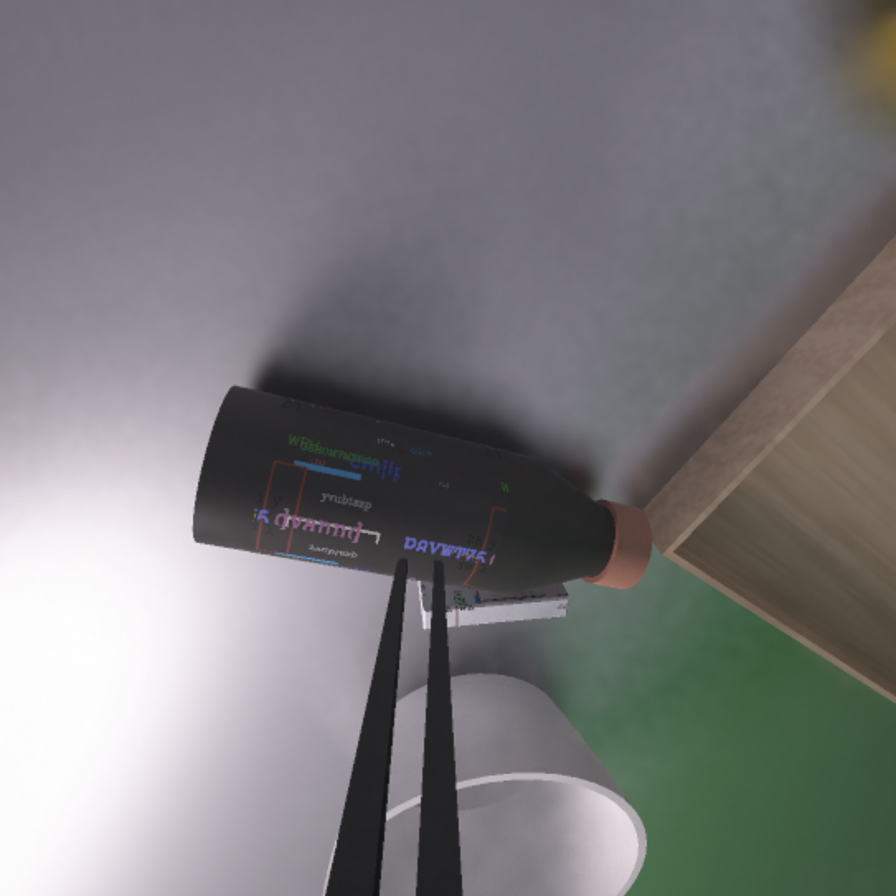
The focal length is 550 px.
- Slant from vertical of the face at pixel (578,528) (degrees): 48
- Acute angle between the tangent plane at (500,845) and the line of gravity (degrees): 16
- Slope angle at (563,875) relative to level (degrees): 75
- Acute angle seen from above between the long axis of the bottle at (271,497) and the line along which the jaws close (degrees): 15
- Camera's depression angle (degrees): 65
